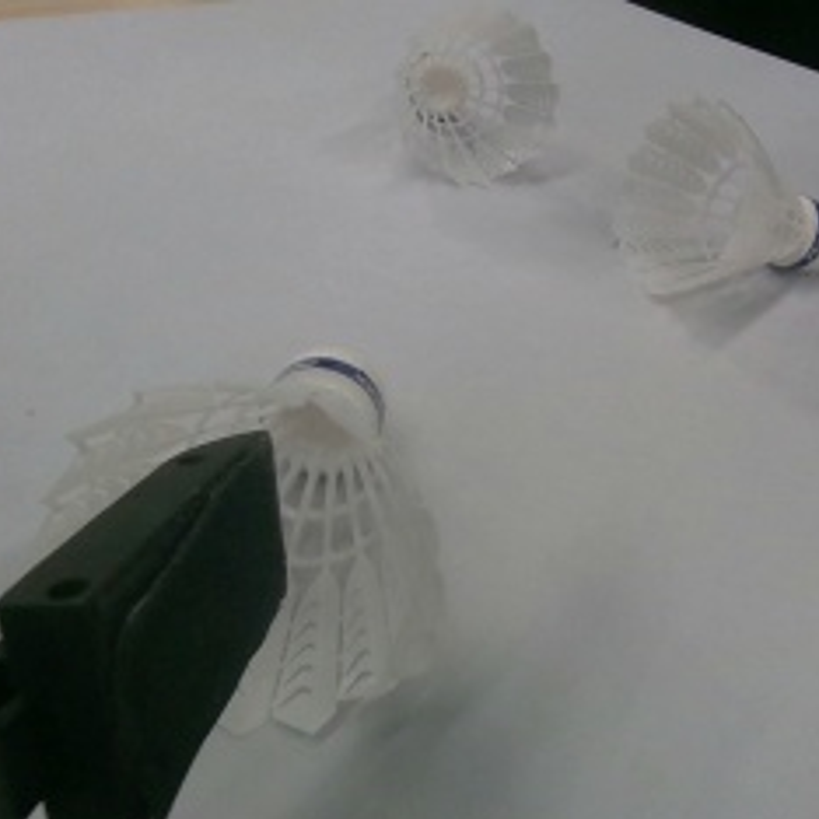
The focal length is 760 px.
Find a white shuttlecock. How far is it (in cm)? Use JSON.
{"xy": [712, 222], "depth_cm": 27.6}
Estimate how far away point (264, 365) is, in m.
0.203
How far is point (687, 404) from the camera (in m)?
0.219
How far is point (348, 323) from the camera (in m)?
0.222
